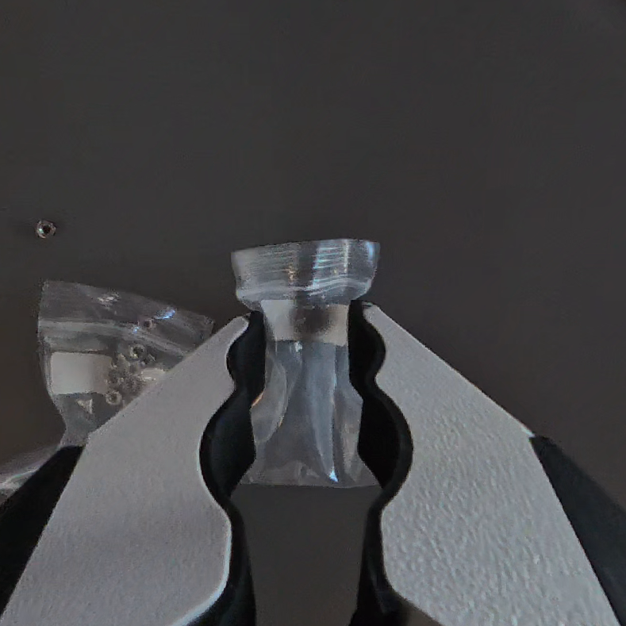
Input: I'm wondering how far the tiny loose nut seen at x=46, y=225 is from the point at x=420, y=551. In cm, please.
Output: 12
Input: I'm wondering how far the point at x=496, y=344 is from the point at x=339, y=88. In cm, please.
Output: 7
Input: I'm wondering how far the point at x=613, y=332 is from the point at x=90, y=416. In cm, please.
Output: 14
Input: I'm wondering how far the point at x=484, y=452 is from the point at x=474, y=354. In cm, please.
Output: 8
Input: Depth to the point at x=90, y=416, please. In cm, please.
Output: 16
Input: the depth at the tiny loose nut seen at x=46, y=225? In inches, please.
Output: 6
